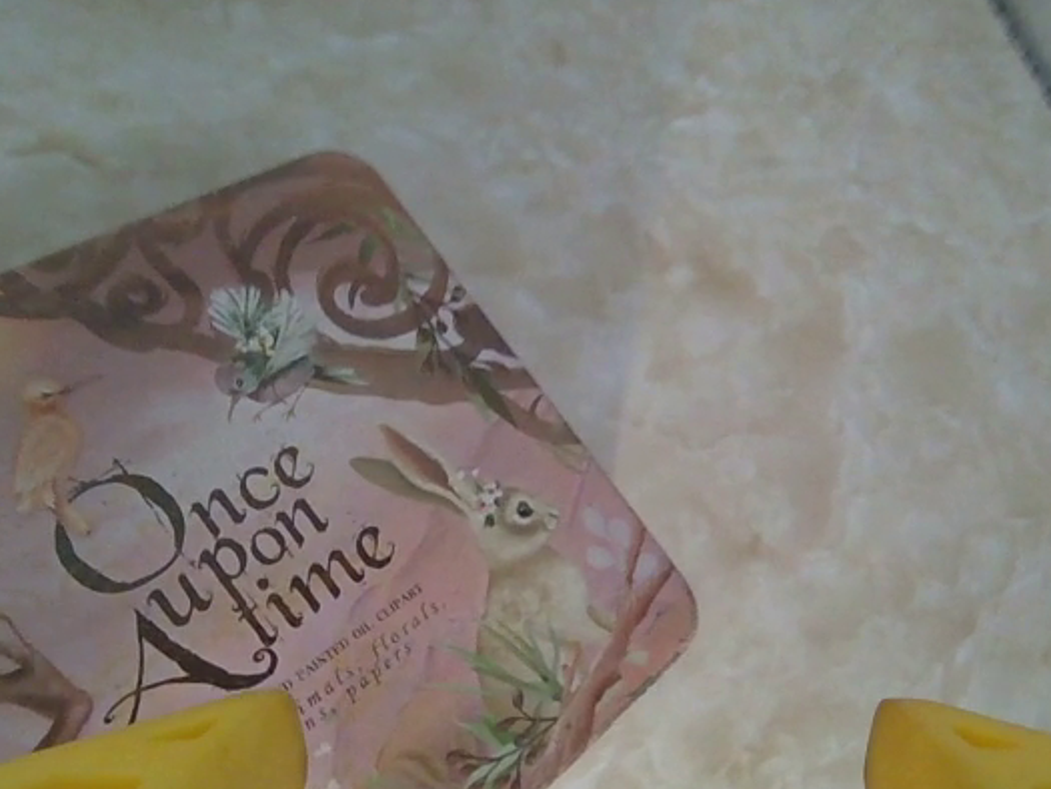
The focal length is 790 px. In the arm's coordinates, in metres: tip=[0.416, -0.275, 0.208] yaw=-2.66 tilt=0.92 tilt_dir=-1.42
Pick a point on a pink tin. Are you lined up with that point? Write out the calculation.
Pink tin: at (253, 503)
Going straight down, the gripper lands at: (411, 755)
Gap right in the image ≈ -0.043 m
Gap up in the image ≈ 0.056 m
Image right, in the arm's axes = (cos(yaw), sin(yaw)) = (cos(-2.66), sin(-2.66)) = (-0.886, -0.463)
Image up, in the arm's axes = (-sin(yaw), cos(yaw)) = (0.463, -0.886)
Move = gap right · image right + gap up · image up = -0.043 · (-0.886, -0.463) + 0.056 · (0.463, -0.886) = (0.064, -0.030) m
Target = tip + move = (0.416, -0.275) + (0.064, -0.030) = (0.480, -0.305) m
Length of the move = √(0.064² + (-0.030)²) = 0.071 m
Lined up (within 0.02 m)? 0.071 ≥ 0.02, so no
